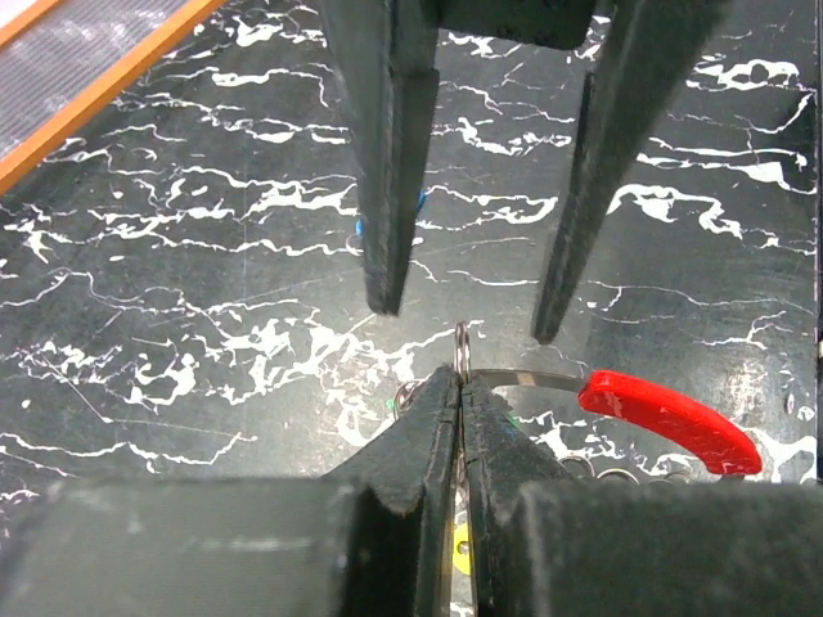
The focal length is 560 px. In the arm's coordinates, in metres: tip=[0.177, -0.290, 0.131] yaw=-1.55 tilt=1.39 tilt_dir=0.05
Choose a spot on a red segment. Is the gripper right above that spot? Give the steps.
Red segment: pixel (616, 395)
Where the gripper would land: (509, 478)
Gap right in the picture ≈ 0.041 m
Gap up in the picture ≈ -0.004 m
Picture right, in the arm's axes = (cos(yaw), sin(yaw)) = (cos(-1.55), sin(-1.55)) = (0.021, -1.000)
Picture up, in the arm's axes = (-sin(yaw), cos(yaw)) = (1.000, 0.021)
Move = gap right × picture right + gap up × picture up = 0.041 × (0.021, -1.000) + (-0.004) × (1.000, 0.021) = (-0.003, -0.041) m
New position = tip + move = (0.177, -0.290) + (-0.003, -0.041) = (0.174, -0.331) m
Distance to move = √((-0.003)² + (-0.041)²) = 0.041 m
Lined up (within 0.02 m)? 0.041 ≥ 0.02, so no
